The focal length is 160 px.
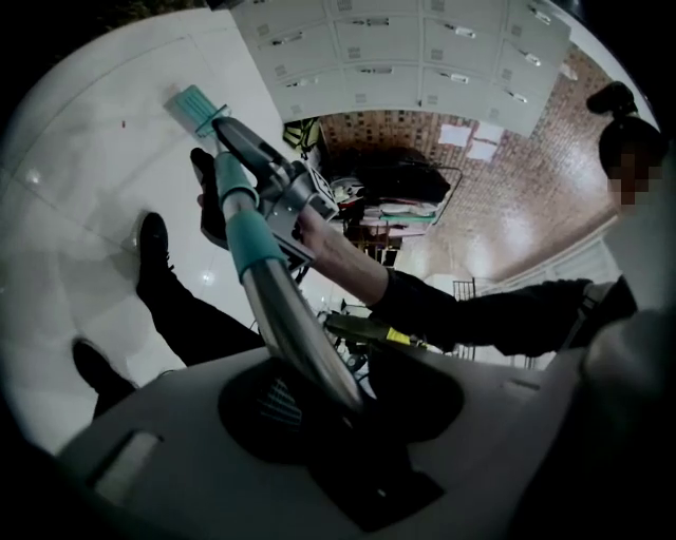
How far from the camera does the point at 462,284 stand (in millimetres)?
4226

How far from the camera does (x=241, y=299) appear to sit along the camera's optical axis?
0.758m

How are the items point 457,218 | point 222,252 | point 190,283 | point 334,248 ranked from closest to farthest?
point 334,248
point 190,283
point 222,252
point 457,218

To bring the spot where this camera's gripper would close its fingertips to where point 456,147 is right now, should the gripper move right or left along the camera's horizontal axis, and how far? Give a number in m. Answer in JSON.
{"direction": "right", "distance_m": 1.109}

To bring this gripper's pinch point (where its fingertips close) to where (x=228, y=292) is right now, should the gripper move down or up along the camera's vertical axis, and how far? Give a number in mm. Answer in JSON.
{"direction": "down", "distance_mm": 61}

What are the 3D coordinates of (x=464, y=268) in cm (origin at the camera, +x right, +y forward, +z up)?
(332.7, 359.3, 1.5)

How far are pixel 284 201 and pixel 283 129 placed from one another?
1.173 meters

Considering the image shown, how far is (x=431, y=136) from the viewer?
106.8 cm

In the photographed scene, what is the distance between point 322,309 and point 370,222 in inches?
51.32

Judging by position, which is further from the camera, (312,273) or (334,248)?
(312,273)

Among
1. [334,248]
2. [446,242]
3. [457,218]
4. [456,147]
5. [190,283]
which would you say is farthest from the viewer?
[446,242]

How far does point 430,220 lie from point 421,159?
27.45 inches

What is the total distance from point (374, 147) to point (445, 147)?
0.687 metres

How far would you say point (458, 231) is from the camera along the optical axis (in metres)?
2.280

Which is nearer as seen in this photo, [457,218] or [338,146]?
[338,146]

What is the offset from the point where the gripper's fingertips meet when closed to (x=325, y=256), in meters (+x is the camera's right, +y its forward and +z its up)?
(-0.026, 0.117, 0.071)

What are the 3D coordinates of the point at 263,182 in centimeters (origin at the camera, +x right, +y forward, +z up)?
(-9.1, 17.0, 10.5)

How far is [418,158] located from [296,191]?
57.56 inches

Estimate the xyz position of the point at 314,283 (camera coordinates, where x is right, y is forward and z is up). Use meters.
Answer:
(-0.268, 1.727, -0.156)

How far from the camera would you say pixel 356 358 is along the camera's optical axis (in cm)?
236.9

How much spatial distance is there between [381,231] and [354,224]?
0.372 meters

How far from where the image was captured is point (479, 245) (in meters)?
2.507

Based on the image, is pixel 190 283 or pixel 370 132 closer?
pixel 190 283

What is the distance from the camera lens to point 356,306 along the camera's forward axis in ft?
10.432

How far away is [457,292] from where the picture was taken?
166.00 inches

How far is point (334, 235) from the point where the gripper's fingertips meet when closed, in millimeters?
164

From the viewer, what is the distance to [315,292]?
179.4 centimetres
